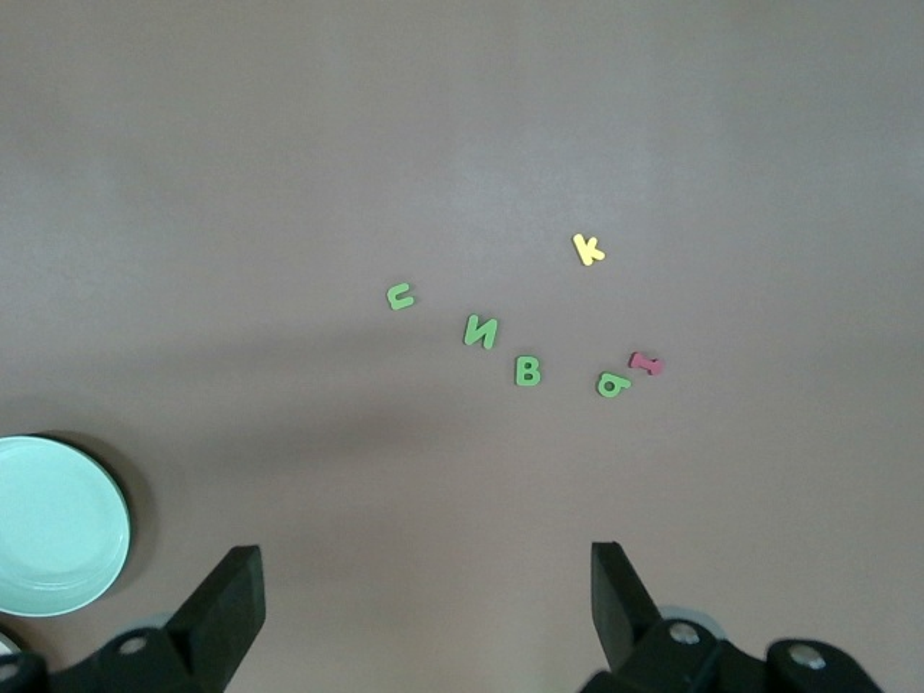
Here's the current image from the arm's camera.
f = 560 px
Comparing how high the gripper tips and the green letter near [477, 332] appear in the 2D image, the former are lower.
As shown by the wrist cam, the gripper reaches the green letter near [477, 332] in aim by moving up.
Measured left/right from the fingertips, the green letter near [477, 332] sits 2.8 centimeters right.
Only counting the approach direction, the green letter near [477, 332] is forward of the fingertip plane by 42.5 centimeters.
